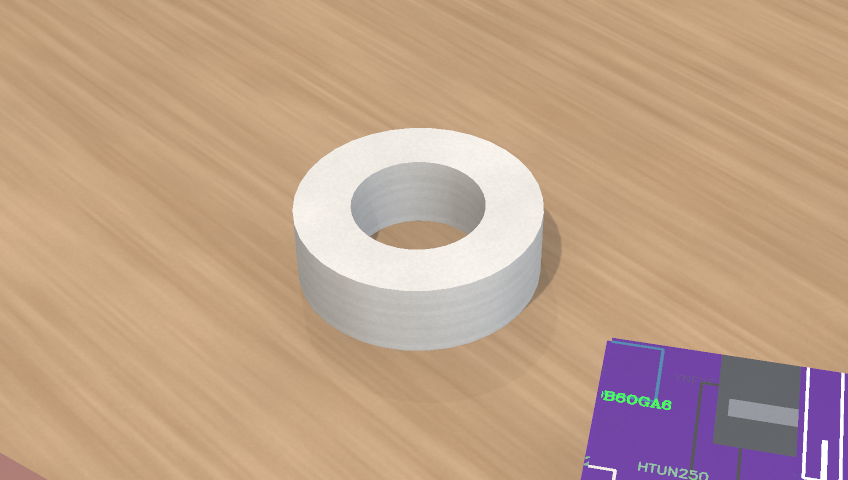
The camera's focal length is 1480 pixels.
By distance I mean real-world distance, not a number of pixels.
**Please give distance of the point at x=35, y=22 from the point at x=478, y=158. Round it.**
16 centimetres

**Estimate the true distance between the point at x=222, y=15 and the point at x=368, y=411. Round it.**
17 centimetres

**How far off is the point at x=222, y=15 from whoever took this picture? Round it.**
45 centimetres

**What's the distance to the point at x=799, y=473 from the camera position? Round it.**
28 centimetres

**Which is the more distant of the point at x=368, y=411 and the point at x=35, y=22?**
the point at x=35, y=22

